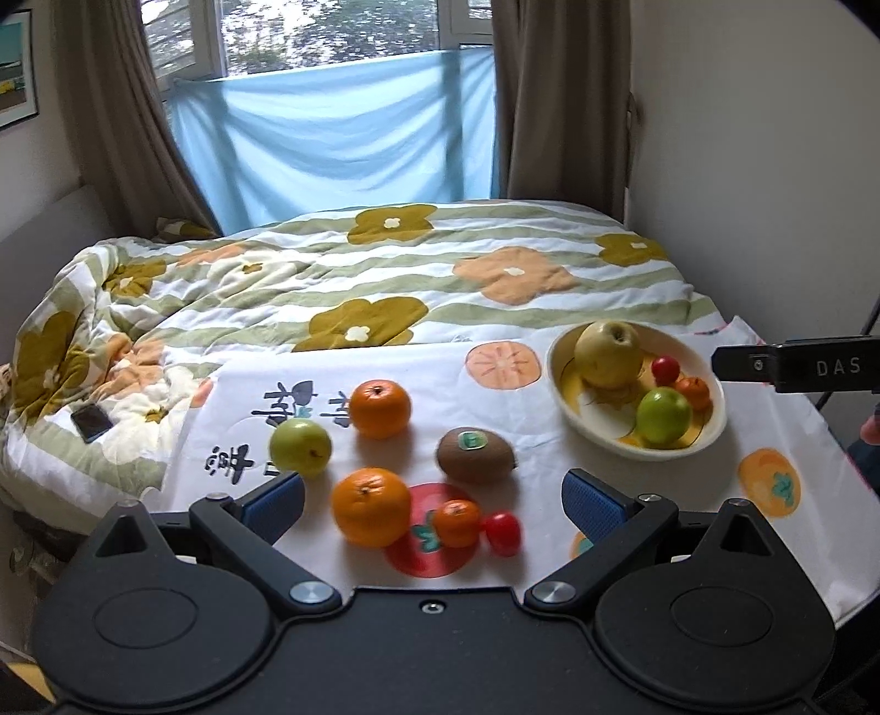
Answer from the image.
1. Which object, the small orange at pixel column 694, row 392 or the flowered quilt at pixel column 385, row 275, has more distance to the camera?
The flowered quilt, it's more distant.
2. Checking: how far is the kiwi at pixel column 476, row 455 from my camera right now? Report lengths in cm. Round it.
Approximately 31 centimeters.
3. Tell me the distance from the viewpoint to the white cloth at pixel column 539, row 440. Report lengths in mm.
362 millimeters.
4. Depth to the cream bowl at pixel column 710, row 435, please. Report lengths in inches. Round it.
It's about 12 inches away.
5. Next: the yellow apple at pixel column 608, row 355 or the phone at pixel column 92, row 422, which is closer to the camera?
The nearer one is the yellow apple.
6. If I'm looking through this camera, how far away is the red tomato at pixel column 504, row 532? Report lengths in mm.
Roughly 274 millimeters from the viewpoint.
